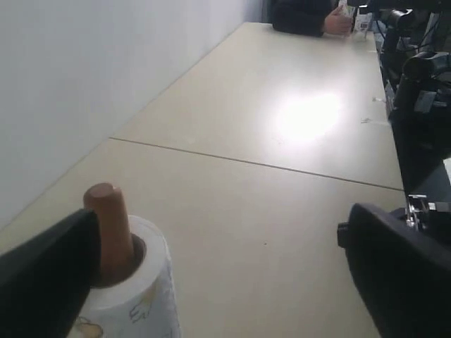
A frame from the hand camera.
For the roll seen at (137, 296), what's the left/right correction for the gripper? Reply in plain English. Maybe 5.5cm left.
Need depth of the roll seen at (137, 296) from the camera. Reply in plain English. Roughly 21.7cm from the viewpoint.
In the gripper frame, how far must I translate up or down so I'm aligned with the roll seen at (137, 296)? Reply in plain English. 8.8cm down in the wrist view.
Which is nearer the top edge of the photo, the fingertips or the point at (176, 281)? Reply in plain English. The fingertips are closer to the top edge than the point at (176, 281).
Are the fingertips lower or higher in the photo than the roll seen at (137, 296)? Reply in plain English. In the photo, the fingertips appear higher than the roll seen at (137, 296).
